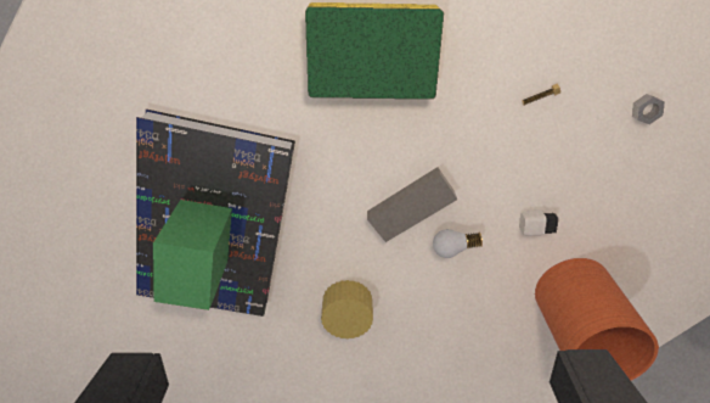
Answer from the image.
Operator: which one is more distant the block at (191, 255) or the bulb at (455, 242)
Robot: The bulb.
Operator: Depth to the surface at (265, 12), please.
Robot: 372 millimetres.
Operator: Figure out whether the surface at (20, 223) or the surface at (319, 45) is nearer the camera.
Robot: The surface at (319, 45).
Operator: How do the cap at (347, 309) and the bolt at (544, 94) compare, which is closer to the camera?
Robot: The bolt.
